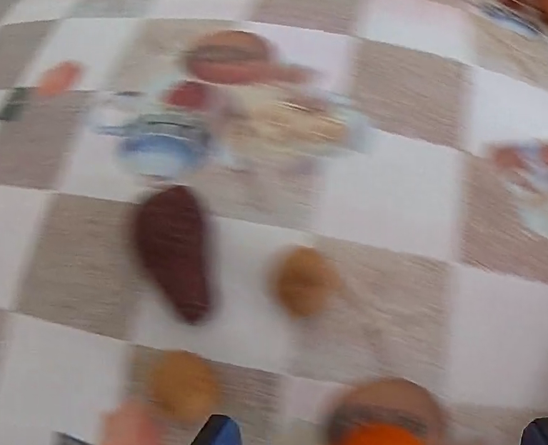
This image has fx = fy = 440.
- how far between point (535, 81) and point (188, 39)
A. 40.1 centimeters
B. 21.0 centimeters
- B.
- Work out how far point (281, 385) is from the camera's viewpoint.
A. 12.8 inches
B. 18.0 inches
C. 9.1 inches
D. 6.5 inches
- D.
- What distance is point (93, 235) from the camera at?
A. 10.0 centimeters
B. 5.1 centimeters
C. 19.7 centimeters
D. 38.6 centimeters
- C.
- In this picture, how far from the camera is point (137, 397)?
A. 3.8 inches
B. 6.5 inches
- B.
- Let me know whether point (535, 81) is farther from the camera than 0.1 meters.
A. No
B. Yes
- B.
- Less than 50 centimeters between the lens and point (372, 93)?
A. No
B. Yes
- B.
